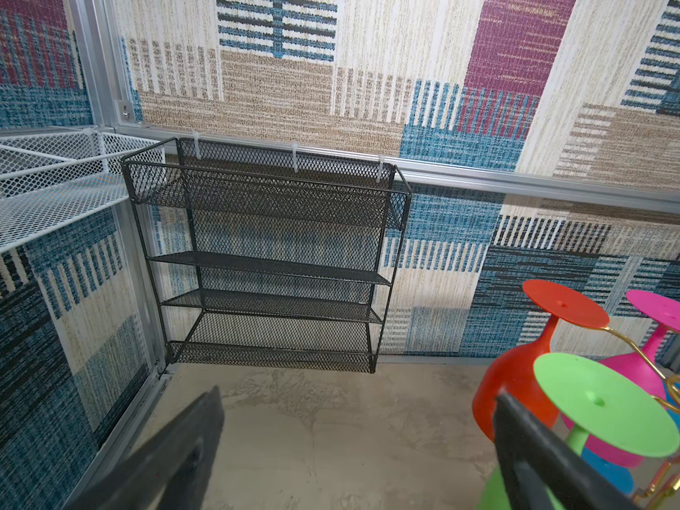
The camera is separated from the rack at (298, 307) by 52.6 cm.
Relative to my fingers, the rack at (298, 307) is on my left.
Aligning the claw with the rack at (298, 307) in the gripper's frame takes 10.3 cm to the left and 24.0 cm down.
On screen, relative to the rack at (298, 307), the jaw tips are lower.
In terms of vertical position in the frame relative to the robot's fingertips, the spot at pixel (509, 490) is further down.
